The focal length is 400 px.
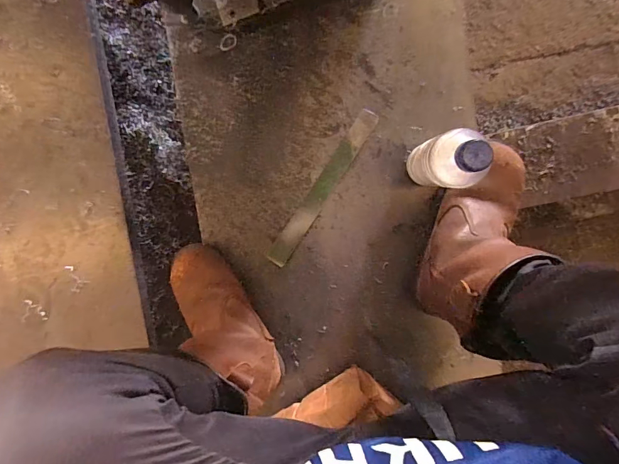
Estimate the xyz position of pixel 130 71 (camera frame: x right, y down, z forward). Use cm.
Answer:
(-44.4, -39.9, 96.2)

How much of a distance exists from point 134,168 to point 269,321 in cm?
58.1

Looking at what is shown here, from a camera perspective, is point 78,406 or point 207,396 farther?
point 207,396

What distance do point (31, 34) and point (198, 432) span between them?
68.0 centimetres

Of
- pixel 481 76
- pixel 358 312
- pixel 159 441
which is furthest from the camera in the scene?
pixel 481 76

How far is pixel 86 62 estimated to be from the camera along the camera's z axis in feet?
2.026

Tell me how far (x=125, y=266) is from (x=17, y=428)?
1.510 ft

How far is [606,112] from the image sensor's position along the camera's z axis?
0.962 m

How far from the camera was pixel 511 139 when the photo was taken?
1.019 metres

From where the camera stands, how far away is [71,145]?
632 mm

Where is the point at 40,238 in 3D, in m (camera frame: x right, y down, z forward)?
(-0.456, 0.012, 0.657)

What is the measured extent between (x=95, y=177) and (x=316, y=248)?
379 mm

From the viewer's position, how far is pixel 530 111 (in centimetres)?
140.9

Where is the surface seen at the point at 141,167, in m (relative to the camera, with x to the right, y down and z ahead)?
(-0.427, -0.163, 0.991)

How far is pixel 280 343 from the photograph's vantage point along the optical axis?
671mm

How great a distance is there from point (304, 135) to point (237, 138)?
10.9 centimetres

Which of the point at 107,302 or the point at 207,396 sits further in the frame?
the point at 107,302

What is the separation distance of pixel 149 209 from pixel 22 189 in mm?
368

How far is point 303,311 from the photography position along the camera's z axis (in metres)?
0.664

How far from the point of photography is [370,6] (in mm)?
590

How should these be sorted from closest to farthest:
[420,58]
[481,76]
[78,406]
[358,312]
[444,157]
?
1. [78,406]
2. [444,157]
3. [420,58]
4. [358,312]
5. [481,76]

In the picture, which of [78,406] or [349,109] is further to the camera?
[349,109]

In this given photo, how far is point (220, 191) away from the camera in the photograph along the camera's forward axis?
0.651 metres
